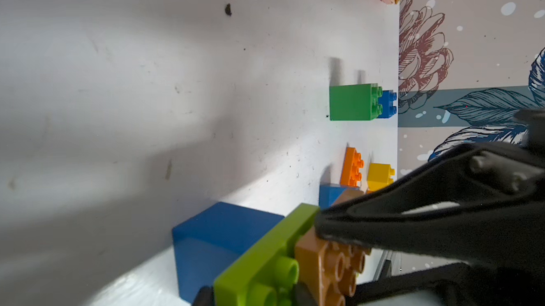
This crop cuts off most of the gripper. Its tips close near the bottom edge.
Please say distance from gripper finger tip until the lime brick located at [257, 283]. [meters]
0.015 m.
